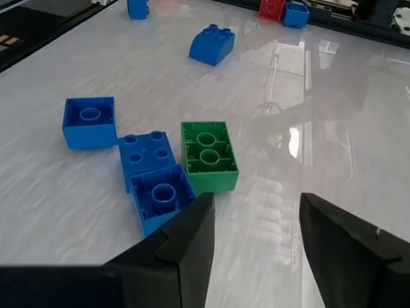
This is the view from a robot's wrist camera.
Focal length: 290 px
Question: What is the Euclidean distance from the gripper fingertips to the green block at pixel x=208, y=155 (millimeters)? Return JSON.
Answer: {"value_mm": 81}

